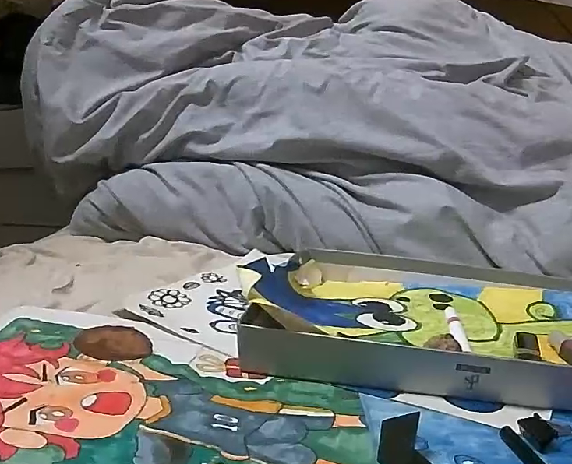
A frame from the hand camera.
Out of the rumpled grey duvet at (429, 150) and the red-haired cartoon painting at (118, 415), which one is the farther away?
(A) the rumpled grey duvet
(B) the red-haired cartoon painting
A
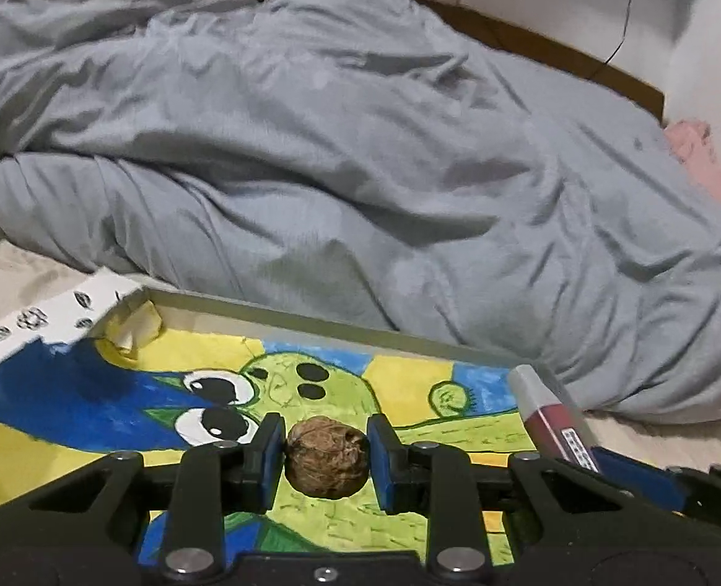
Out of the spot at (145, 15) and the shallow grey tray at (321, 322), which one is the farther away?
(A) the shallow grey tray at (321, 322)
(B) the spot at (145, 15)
B
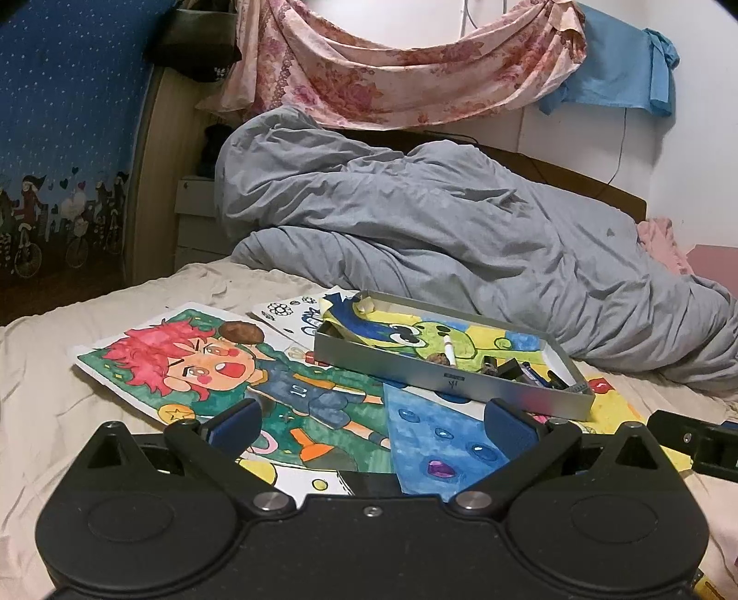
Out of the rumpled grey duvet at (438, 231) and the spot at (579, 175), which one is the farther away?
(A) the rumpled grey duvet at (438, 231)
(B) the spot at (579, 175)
B
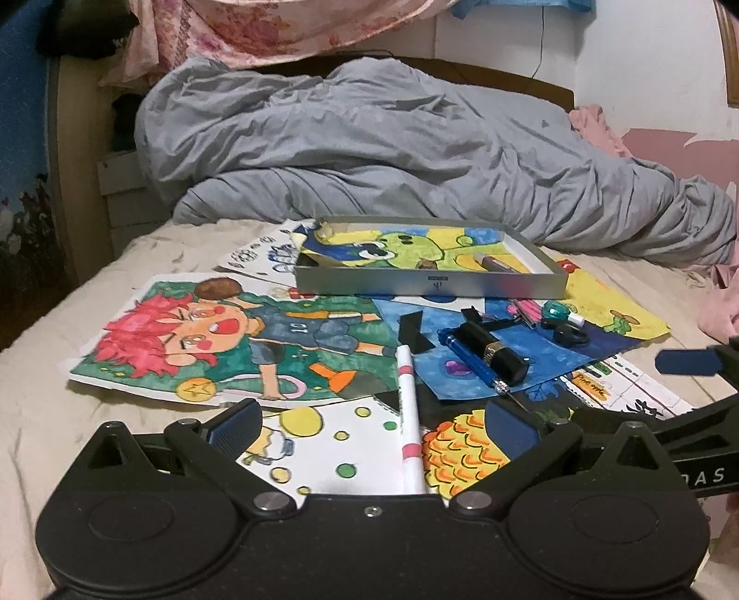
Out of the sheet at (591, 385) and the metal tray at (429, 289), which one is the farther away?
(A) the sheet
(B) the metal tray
B
